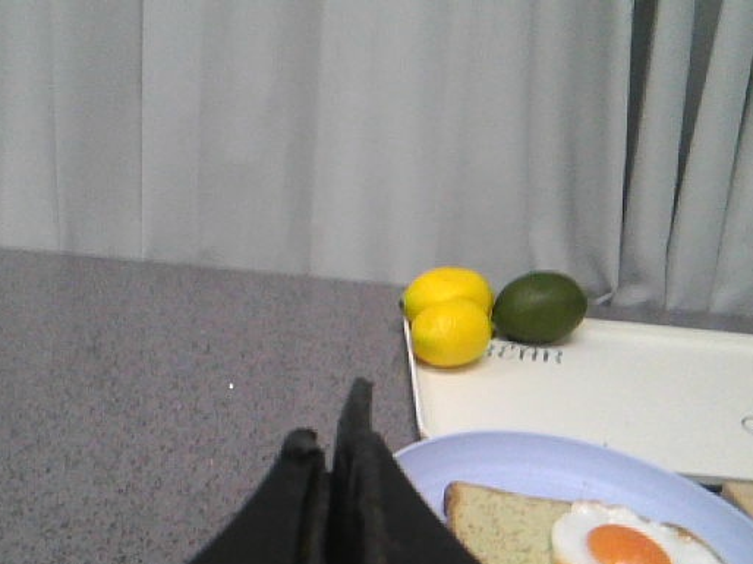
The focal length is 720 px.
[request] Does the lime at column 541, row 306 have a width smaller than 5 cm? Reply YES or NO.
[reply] NO
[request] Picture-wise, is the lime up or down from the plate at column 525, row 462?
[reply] up
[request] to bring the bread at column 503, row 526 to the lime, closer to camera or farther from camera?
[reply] farther
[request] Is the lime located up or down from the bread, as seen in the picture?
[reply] up
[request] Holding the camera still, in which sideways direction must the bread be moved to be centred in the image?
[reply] left
